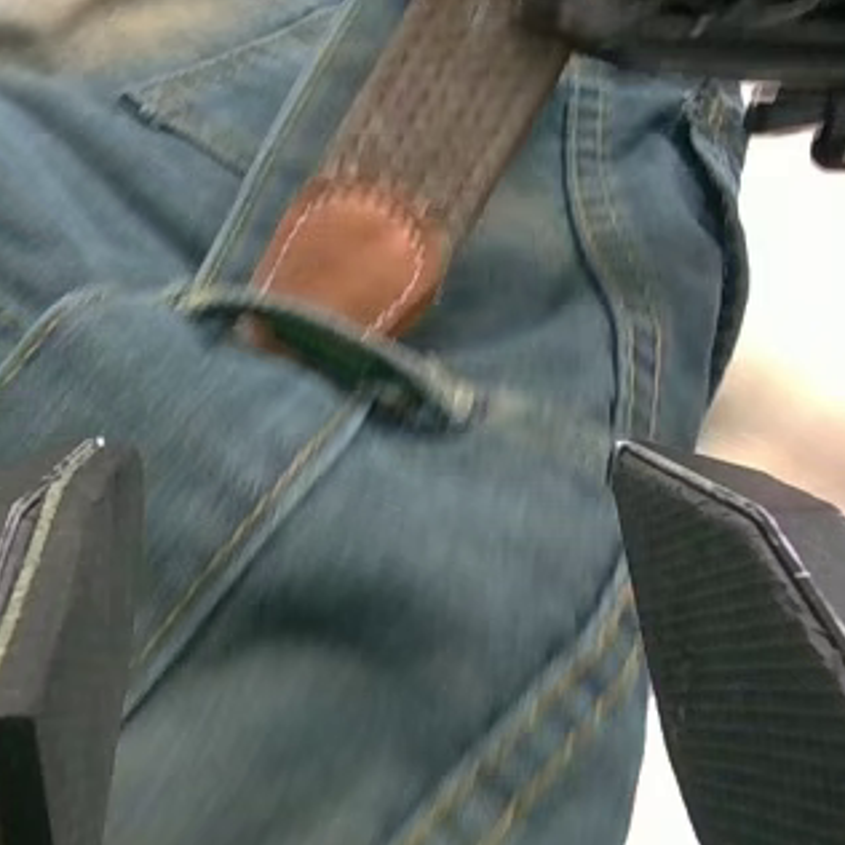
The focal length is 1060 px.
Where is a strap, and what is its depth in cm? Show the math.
Position in the image: (458, 86)
Edge pixels: (389, 46), (533, 117)
Apparent size = √((533 − 389)² + (117 − 46)²) = 161 px
Real size ≈ 3.4 cm
Distance from the camera = focal length × real size / apparent size = 1060 × 3.4 / 161 = 22.4 cm
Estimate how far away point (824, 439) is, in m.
0.251
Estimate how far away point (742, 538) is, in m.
0.074
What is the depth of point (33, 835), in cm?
6.3
